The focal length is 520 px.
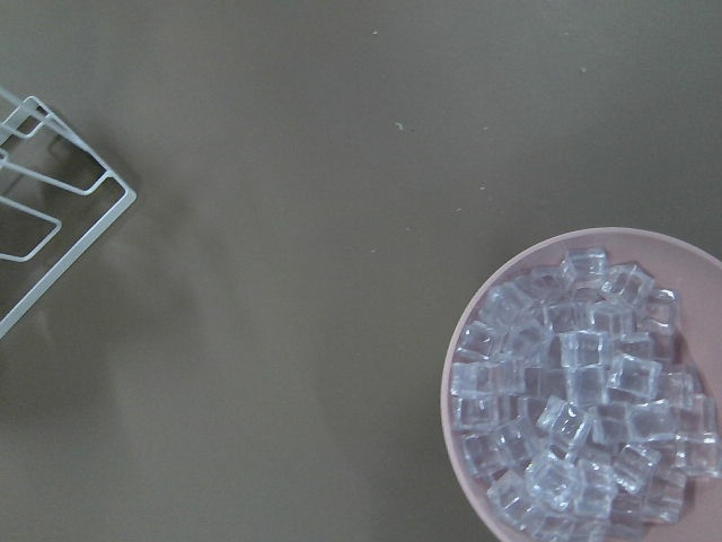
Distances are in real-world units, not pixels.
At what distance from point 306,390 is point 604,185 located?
0.28 metres

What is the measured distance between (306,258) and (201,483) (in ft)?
0.62

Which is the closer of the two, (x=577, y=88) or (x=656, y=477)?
(x=656, y=477)

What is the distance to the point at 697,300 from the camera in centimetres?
32.3

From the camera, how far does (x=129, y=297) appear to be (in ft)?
1.39

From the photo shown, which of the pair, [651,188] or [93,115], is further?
[93,115]

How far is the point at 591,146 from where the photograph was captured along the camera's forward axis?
415mm

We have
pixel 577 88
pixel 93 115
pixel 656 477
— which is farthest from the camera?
pixel 93 115

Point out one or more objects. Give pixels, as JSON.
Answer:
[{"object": "wire rack", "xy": [45, 203]}]

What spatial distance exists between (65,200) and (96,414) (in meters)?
0.18

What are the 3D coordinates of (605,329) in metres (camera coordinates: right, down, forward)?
(0.154, 0.035, 0.332)

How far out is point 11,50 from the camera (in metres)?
0.47

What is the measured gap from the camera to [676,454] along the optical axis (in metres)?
0.32

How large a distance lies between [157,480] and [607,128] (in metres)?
0.44

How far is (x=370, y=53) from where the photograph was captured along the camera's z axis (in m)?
0.44

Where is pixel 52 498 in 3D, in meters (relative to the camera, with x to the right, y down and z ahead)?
(-0.237, 0.172, 0.401)

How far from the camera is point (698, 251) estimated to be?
0.979ft

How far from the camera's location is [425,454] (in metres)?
0.39
